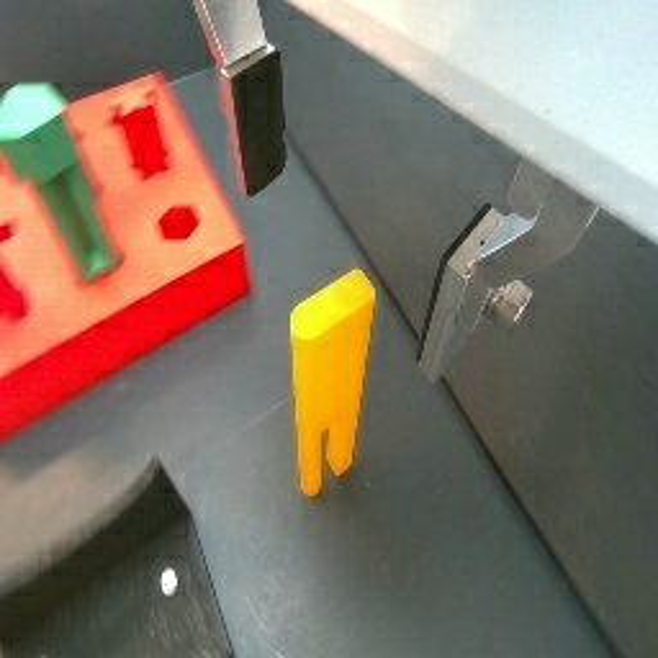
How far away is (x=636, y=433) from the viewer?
0.243 meters

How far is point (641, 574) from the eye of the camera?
0.238 m

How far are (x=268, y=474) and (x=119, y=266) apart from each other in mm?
171

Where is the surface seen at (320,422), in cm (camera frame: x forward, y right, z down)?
(22.1, -0.1, 3.9)

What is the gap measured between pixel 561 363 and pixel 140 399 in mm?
315

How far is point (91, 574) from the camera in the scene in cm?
24.6

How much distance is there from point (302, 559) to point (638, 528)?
209mm

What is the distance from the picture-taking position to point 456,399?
0.327 metres

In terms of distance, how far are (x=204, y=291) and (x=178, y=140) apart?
0.132 meters

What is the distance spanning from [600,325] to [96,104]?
47.8 cm

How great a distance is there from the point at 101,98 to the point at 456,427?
1.404 ft

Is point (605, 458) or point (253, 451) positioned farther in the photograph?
point (253, 451)

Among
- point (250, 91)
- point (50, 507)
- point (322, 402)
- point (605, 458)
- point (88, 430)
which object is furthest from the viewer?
point (88, 430)

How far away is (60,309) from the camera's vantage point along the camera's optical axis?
0.298 metres

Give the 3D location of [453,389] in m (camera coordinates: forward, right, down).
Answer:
(0.320, 0.106, 0.036)

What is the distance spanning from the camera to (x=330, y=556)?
0.897ft

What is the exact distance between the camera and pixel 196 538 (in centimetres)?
27.1

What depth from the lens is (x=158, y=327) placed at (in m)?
0.332

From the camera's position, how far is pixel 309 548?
0.275 m

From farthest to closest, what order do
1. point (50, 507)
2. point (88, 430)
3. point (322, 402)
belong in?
point (88, 430) > point (50, 507) > point (322, 402)

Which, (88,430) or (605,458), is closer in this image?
(605,458)

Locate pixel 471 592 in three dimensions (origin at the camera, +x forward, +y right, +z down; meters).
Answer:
(0.264, 0.100, 0.131)
